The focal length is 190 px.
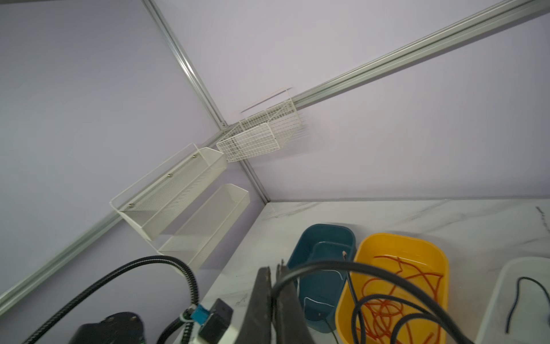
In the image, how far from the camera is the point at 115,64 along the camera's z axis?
0.614 meters

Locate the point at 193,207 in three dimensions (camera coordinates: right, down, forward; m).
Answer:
(-0.298, 0.149, 0.739)

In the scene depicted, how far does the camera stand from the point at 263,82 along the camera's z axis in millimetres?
652

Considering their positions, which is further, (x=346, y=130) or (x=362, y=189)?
(x=362, y=189)

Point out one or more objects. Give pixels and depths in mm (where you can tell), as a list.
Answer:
- wire basket (258, 139)
- yellow bin (401, 240): 444 mm

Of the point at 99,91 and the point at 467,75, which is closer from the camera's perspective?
the point at 467,75

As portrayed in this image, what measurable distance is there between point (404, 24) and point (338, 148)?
334 millimetres

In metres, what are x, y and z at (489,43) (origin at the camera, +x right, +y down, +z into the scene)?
(0.407, -0.215, 0.359)

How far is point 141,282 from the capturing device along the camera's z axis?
0.602 m

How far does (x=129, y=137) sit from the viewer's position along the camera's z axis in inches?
24.41

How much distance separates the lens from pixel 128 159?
612 millimetres

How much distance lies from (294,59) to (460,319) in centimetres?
64.5

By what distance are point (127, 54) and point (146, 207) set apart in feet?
1.574

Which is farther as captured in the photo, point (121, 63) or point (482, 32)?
point (121, 63)

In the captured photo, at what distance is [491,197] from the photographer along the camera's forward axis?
1.609 feet

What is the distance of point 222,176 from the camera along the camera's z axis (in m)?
0.856

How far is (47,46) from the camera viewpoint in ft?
1.674

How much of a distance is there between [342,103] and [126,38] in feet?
2.397
